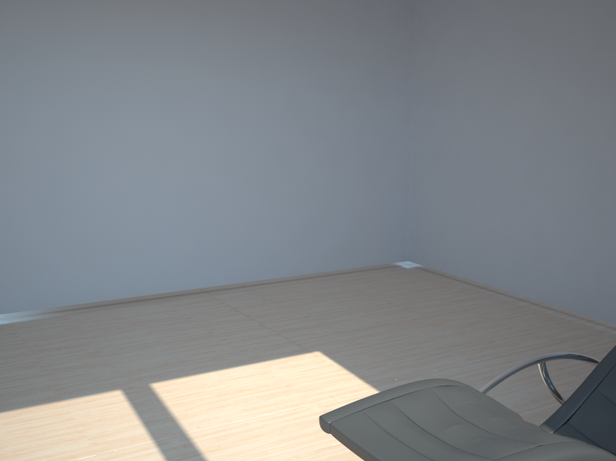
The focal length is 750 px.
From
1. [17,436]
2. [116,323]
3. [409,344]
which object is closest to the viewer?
[17,436]

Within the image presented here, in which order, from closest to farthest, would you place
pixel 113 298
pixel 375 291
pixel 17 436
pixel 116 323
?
1. pixel 17 436
2. pixel 116 323
3. pixel 113 298
4. pixel 375 291

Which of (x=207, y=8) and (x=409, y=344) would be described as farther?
(x=207, y=8)

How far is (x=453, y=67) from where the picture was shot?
710cm

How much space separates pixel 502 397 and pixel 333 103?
12.0 feet

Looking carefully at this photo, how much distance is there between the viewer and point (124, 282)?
6.43 metres

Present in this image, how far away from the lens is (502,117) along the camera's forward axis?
6596mm

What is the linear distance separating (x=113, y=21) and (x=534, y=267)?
4.03m

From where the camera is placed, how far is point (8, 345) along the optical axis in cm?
534

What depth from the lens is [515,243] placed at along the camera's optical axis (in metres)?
6.58

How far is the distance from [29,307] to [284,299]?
82.2 inches

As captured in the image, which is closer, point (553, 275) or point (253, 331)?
point (253, 331)

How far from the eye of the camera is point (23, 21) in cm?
574

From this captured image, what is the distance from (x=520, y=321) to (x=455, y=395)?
3.50m

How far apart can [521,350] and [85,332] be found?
320 cm

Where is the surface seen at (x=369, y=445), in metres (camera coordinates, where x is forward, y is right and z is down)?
(2.30, 0.19, 0.67)

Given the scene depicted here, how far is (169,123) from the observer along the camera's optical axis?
21.1ft

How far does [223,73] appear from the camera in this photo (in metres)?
6.59

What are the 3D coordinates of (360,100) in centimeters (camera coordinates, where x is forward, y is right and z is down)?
(735, 51, -127)

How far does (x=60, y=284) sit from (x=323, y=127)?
2778 millimetres

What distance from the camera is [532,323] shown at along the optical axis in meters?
5.87

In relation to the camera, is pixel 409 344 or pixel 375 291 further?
pixel 375 291

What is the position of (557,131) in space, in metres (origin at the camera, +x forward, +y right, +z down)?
(6.07, 2.03, -0.80)
